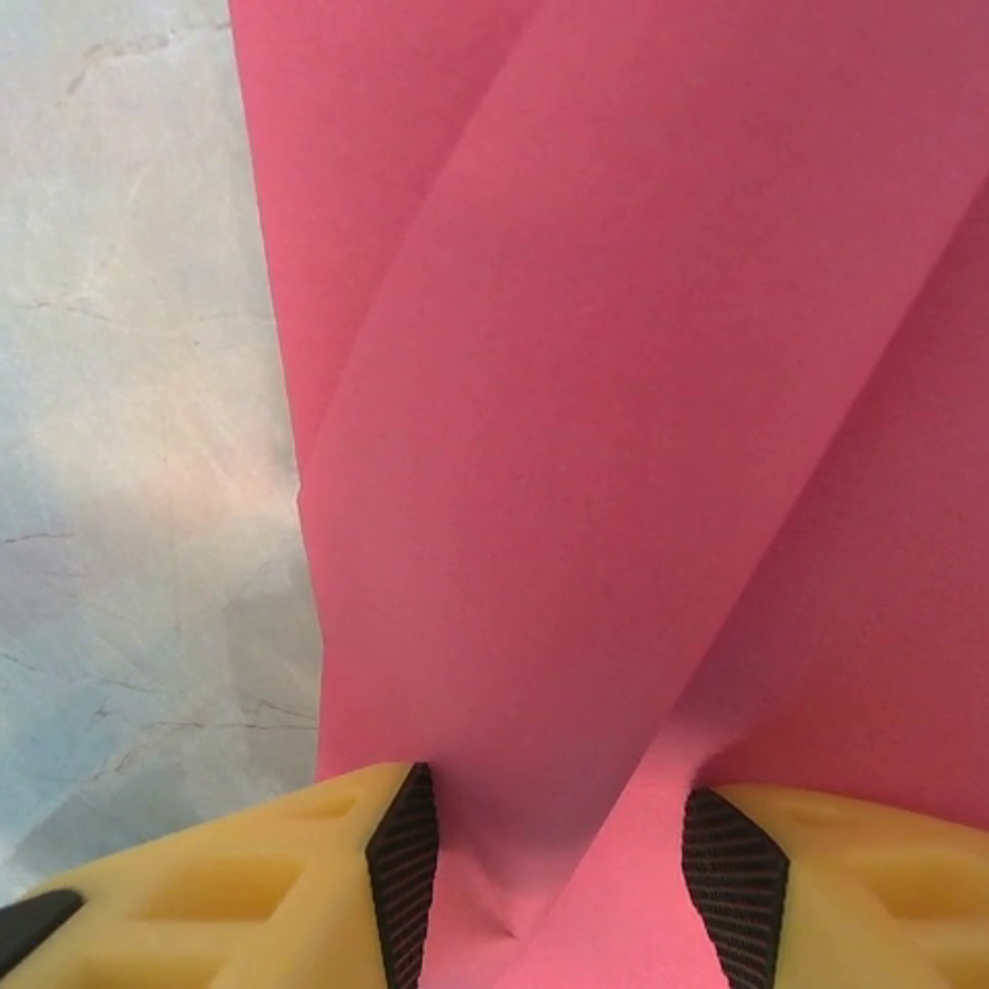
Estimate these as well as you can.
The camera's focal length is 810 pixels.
Is the paper located at (740,371) within a radius of 0.07m around the gripper fingertips?
yes
